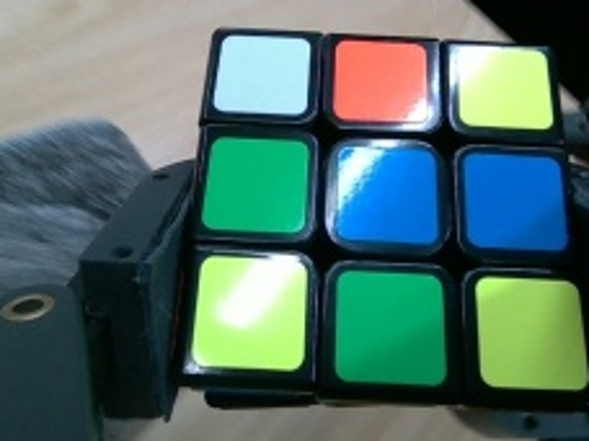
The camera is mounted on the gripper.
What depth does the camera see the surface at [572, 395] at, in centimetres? roughly 7.4cm
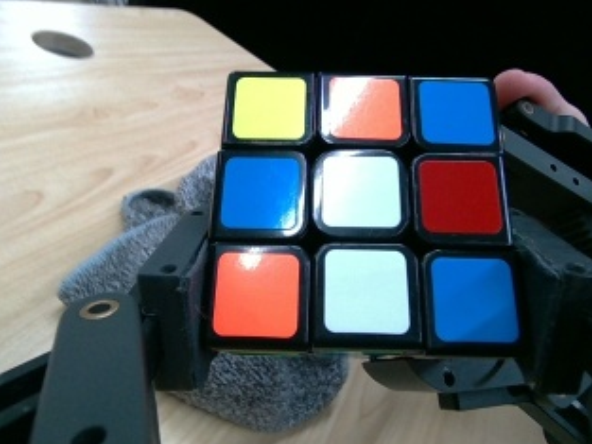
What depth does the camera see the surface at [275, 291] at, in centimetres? roughly 8.0cm
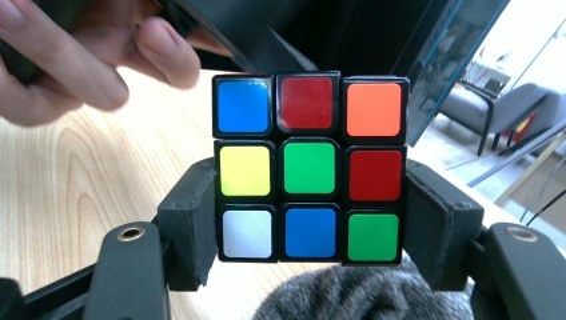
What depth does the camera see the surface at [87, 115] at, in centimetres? roughly 28.5cm
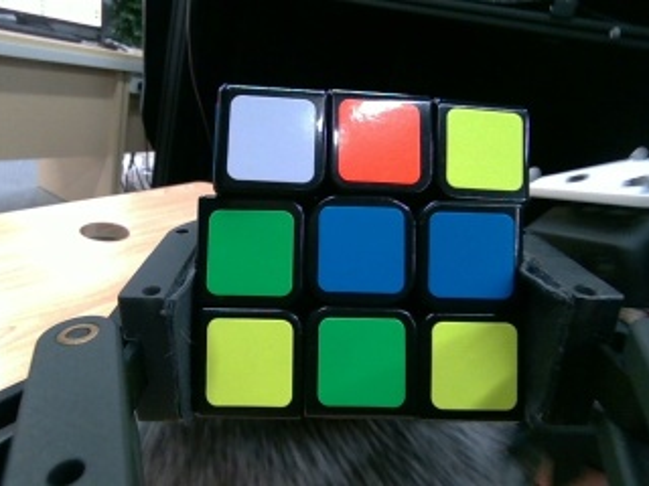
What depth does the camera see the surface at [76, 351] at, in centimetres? roughly 6.5cm
